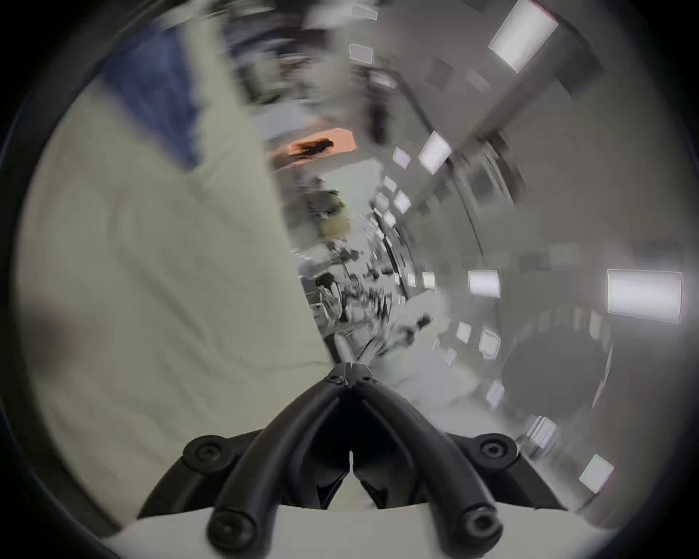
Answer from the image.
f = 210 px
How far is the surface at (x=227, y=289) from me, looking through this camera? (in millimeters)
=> Around 459 mm.
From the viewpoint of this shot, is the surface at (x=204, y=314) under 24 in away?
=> yes
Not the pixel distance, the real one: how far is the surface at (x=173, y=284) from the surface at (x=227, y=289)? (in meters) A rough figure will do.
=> 0.18 m
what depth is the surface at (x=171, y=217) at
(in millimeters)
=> Close to 320 mm.
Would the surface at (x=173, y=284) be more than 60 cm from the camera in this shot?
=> no
